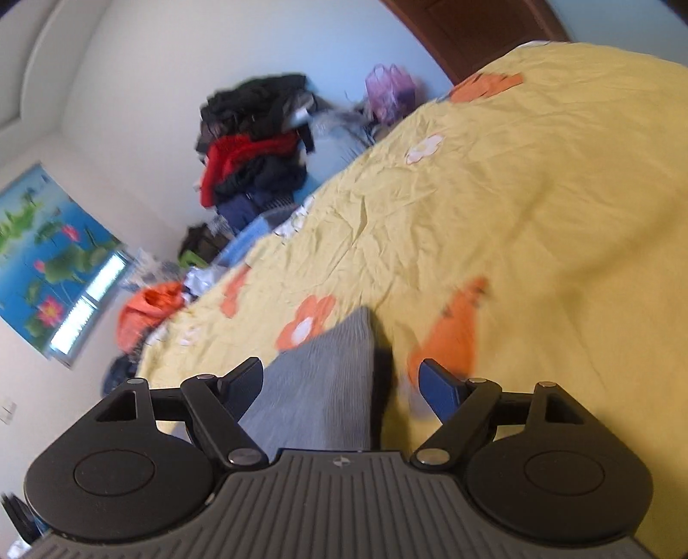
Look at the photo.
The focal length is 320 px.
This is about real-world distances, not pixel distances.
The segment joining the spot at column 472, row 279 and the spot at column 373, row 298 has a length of 9.9 centimetres.
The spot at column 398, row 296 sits 25.8 centimetres from the camera.
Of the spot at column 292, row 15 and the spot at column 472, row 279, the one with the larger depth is the spot at column 292, row 15.
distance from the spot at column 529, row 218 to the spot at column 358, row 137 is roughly 167.7 centimetres
